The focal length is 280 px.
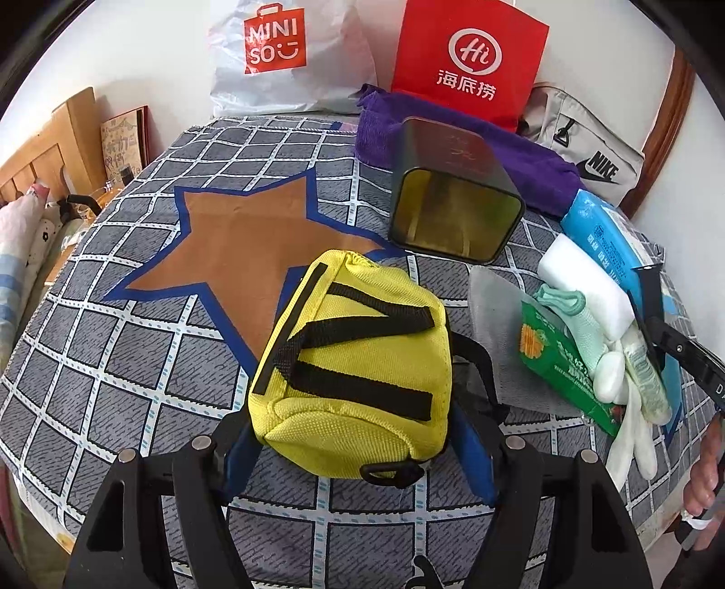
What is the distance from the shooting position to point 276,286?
15.1cm

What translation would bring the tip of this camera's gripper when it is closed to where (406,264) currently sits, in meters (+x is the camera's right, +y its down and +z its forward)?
(0.031, -0.067, 0.044)

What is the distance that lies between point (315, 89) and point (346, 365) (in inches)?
14.67

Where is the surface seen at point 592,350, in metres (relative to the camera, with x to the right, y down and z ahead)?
(0.145, 0.022, 0.126)

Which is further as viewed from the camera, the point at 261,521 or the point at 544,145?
the point at 544,145

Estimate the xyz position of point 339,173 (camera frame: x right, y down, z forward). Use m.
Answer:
(-0.017, -0.126, 0.225)

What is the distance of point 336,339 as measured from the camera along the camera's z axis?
107 millimetres

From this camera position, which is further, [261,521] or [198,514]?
[261,521]

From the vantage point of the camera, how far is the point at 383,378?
0.324 feet

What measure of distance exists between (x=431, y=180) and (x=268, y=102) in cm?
32.5

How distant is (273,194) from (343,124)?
7.92 inches

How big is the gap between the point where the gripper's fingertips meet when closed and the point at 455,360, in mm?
53

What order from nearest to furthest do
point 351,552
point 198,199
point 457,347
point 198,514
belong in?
point 198,514, point 351,552, point 457,347, point 198,199

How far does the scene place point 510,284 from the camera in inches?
6.96

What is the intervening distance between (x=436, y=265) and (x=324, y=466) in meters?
0.141

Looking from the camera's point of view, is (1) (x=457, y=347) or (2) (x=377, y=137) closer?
(1) (x=457, y=347)

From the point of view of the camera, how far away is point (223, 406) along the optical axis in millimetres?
112

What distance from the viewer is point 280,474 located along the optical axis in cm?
10.1

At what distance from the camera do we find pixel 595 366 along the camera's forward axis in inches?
4.93

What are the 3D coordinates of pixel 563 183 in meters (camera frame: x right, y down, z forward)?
(0.329, -0.212, 0.321)

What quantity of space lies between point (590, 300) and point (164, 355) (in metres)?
0.258

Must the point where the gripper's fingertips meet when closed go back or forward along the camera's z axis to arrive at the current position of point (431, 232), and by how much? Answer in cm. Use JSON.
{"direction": "forward", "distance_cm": 4.2}

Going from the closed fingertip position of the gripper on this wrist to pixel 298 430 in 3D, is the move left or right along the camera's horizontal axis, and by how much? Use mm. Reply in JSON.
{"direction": "left", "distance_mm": 18}

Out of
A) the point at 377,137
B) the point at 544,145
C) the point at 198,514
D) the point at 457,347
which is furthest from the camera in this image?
the point at 544,145

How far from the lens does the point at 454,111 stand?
0.337 meters

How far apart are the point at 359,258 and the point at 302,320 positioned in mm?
49

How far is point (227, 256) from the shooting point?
6.26 inches
